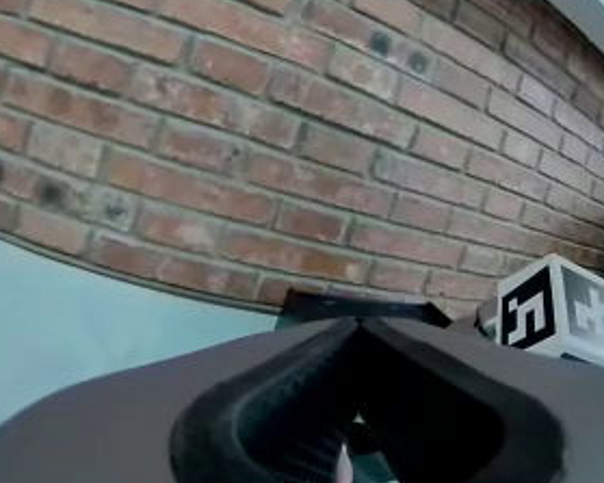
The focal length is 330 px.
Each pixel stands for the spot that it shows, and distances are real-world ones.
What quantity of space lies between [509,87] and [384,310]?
450 mm

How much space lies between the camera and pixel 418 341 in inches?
3.80

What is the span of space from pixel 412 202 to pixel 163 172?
37.7cm

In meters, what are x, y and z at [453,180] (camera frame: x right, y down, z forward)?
(0.258, -0.096, 0.512)

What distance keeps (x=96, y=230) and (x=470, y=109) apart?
1.999 feet

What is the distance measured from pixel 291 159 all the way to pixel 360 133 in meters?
0.11

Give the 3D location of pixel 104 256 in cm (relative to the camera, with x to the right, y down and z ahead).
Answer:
(-27.8, 3.1, 44.8)

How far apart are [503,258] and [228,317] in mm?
524

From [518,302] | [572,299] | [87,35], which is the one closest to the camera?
[572,299]

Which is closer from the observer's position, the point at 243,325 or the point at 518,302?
the point at 518,302

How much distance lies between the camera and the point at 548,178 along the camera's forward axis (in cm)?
55.9

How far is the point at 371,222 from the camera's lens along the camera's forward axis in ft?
1.67

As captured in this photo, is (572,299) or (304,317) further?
(304,317)

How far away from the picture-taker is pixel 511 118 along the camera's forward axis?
1.613 feet

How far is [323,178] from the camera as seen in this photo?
1.533 feet

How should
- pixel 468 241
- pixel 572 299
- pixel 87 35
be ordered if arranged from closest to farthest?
1. pixel 572 299
2. pixel 87 35
3. pixel 468 241

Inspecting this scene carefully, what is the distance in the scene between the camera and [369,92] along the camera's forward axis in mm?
431

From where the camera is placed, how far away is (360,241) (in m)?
0.52

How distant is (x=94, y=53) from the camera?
34.9 cm

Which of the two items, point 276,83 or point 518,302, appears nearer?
point 518,302

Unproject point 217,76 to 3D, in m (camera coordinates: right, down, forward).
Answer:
(-0.117, -0.209, 0.389)

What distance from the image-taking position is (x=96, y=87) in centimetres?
36.7

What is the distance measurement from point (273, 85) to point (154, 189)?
21.4 cm
